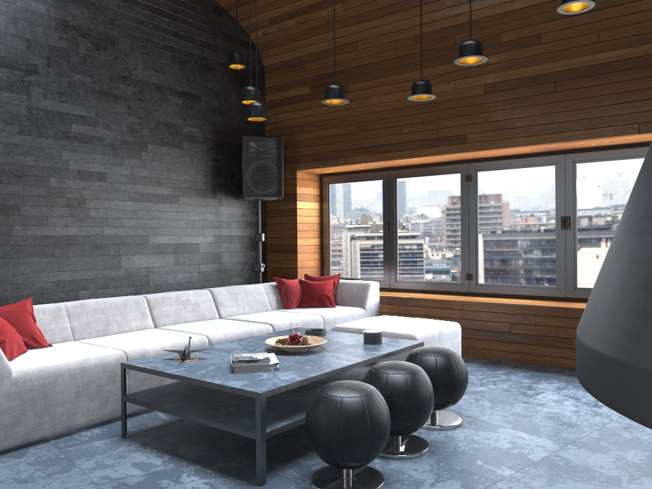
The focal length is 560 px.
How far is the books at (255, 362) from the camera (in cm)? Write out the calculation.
Endpoints: (231, 363), (279, 361)
True size ≈ 26.9 cm
Size in pixels = √((279 − 231)² + (363 − 361)²) = 48 px
Distance = focal length × true size / size in pixels = 560 × 26.9 / 48 = 313.8 cm
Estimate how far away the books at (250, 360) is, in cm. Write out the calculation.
Endpoints: (230, 360), (270, 358)
True size ≈ 21.7 cm
Size in pixels = √((270 − 230)² + (360 − 358)²) = 40 px
Distance = focal length × true size / size in pixels = 560 × 21.7 / 40 = 303.8 cm
